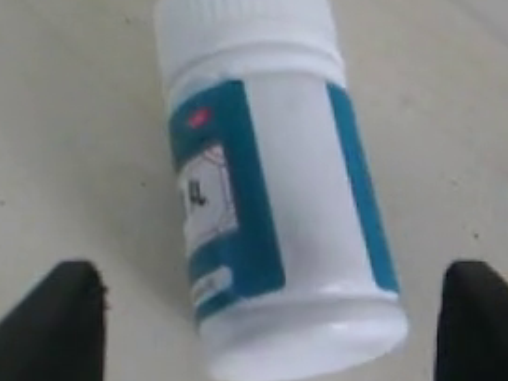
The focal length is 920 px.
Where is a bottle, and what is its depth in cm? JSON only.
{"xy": [288, 253], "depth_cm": 14.8}
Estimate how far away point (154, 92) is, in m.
0.197
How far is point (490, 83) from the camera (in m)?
0.195
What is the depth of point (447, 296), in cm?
11.4
